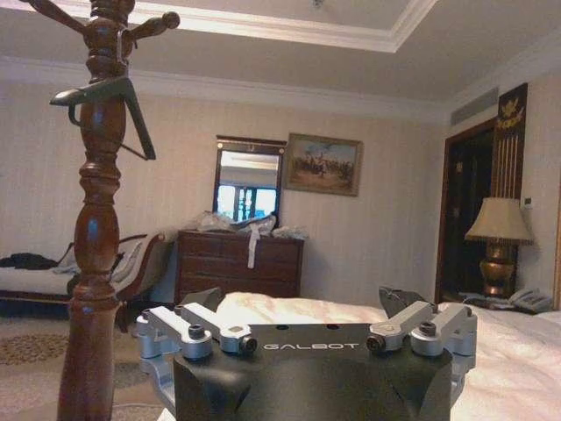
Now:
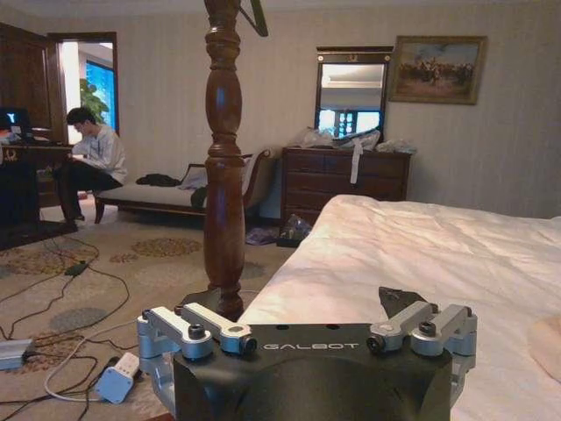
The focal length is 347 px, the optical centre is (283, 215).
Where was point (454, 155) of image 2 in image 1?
[342, 240]
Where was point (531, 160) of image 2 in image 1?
[403, 245]
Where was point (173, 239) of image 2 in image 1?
[37, 337]
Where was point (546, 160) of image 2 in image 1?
[414, 246]
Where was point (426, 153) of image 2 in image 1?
[318, 238]
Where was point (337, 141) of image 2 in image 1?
[235, 226]
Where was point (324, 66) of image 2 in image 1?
[224, 152]
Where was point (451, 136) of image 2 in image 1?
[339, 223]
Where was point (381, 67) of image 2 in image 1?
[276, 158]
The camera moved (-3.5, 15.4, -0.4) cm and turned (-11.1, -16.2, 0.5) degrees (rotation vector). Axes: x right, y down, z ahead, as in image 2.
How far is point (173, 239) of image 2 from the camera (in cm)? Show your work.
In image 1: (37, 337)
Lens distortion: small
With the camera's turn undone = (37, 337) rotated by (11.1, 16.2, -0.5) degrees = (170, 256)
Parallax in y = 256 - 239 = 17 px
Pixels from centre = 256 - 215 = 41 px
Depth = (focal length · move down - pixels from centre · move ahead) / parallax = (347 · 15.4 - 41 · (-0.4)) / 17 = (5343.8 - (-16.4)) / 17 = 5360.2 / 17 = 315.3 cm
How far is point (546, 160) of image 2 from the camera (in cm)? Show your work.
In image 1: (414, 246)
Lens distortion: small
With the camera's turn undone = (414, 246) rotated by (11.1, 16.2, -0.5) degrees = (544, 176)
Parallax in y = 176 - 160 = 16 px
Pixels from centre = 176 - 215 = -39 px
Depth = (focal length · move down - pixels from centre · move ahead) / parallax = (347 · 15.4 - (-39) · (-0.4)) / 16 = (5343.8 - 15.6) / 16 = 5328.2 / 16 = 333.0 cm
